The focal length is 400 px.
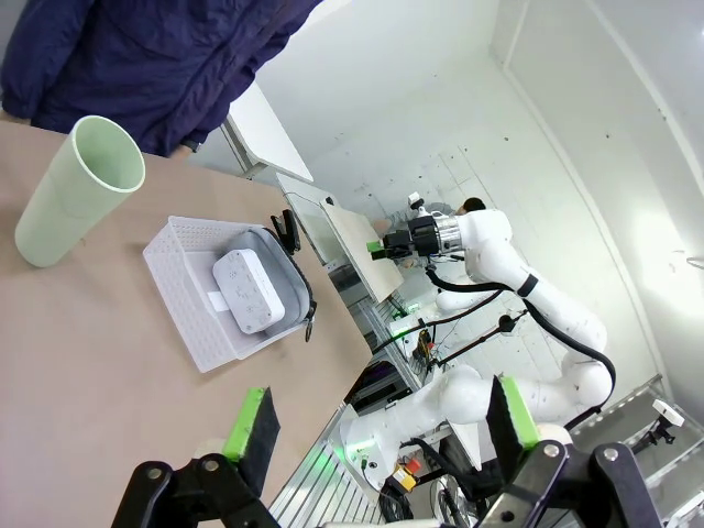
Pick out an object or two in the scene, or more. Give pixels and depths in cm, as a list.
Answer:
- cup (78, 189): 26.5 cm

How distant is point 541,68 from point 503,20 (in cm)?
46.8

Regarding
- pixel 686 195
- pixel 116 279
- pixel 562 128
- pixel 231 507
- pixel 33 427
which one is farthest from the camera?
pixel 562 128

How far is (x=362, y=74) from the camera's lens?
90.76 inches

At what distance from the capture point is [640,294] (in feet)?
8.41

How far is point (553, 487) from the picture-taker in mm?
81

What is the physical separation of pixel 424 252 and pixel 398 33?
1.85 m

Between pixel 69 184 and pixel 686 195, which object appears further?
pixel 686 195

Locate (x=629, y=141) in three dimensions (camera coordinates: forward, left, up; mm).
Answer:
(1855, -1585, 841)

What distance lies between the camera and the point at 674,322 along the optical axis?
220.4 cm

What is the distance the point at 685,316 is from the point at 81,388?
3.00m

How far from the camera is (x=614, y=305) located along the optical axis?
2.75 m

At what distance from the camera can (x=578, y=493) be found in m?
0.09

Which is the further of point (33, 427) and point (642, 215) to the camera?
point (642, 215)

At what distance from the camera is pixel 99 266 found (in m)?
0.42

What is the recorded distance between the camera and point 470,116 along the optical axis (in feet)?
9.46

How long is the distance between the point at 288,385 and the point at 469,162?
2.69 m

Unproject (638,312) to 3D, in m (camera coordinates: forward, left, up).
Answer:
(2.654, -2.242, -0.229)
